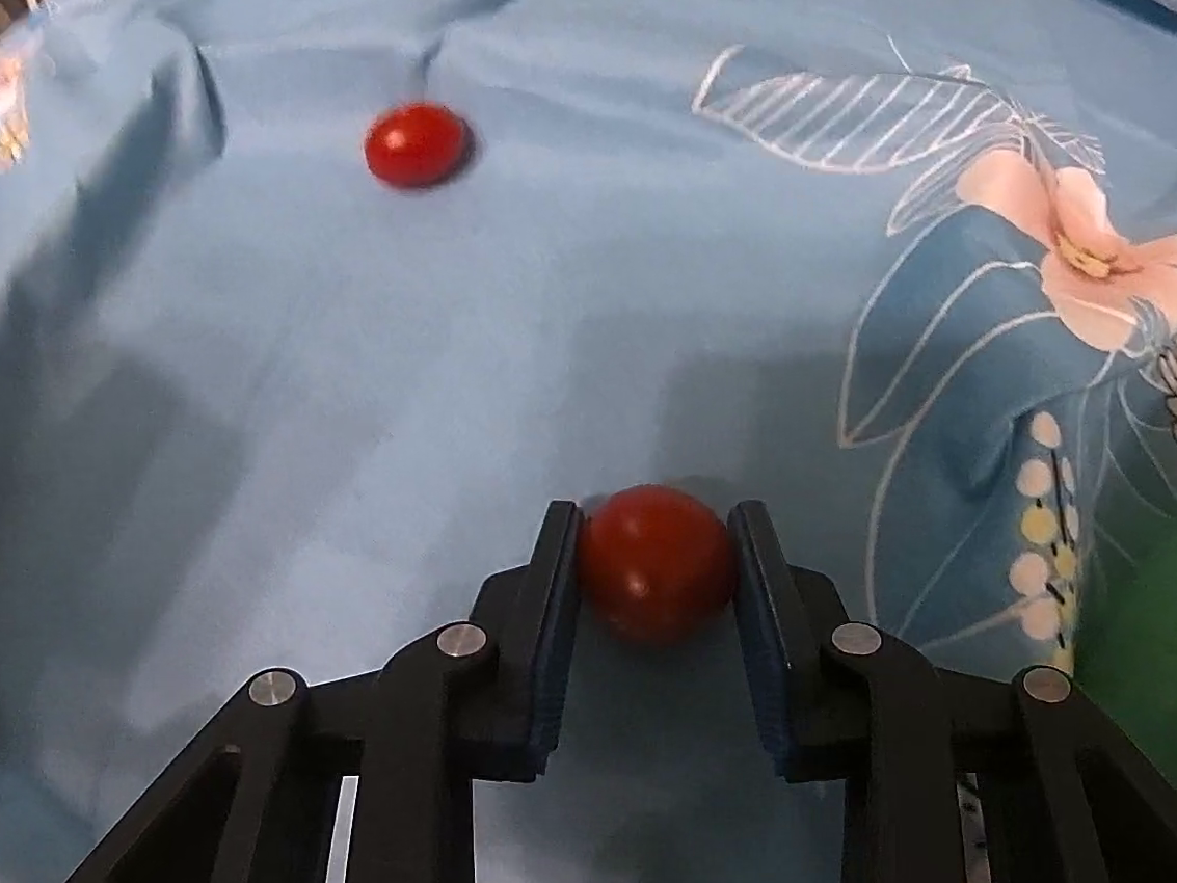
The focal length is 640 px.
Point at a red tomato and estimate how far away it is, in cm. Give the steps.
Position in the image: (657, 559)
Edge pixels: (600, 611), (711, 511)
Size in pixels = √((711 - 600)² + (611 - 511)²) = 149 px
True size ≈ 2.6 cm
Depth = focal length · true size / size in pixels = 640 · 2.6 / 149 = 11.2 cm
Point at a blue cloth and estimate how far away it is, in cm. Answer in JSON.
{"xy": [847, 207], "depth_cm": 16.9}
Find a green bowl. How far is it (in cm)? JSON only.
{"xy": [1147, 652], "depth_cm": 7.7}
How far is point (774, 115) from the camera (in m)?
0.170
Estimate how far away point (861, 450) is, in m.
0.142
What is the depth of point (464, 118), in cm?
17.9
